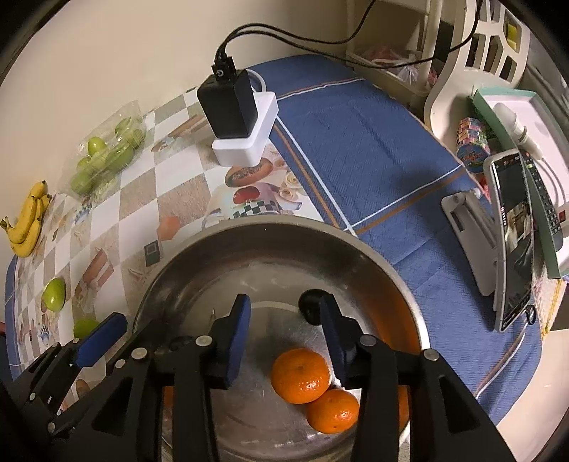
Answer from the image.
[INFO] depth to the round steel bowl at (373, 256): 14 centimeters
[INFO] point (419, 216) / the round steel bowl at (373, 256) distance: 9 centimeters
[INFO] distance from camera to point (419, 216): 18 centimeters
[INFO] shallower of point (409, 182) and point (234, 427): Point (234, 427)
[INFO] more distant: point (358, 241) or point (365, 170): Point (365, 170)
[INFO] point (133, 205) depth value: 23 centimeters
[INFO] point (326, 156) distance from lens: 22 centimeters
